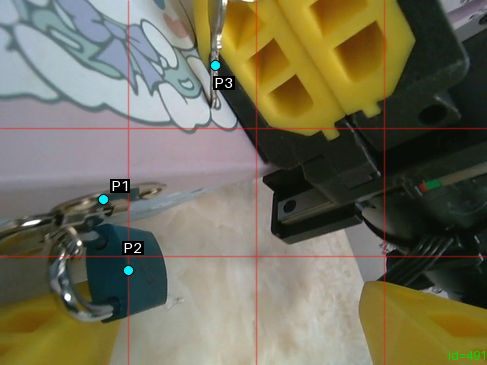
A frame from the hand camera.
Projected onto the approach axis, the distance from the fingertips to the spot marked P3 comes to 0.012 metres.
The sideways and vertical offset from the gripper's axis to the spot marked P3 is 0.007 metres to the left and 0.066 metres up.
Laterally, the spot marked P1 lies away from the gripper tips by 0.025 metres to the left.
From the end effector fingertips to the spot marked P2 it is 0.036 metres.
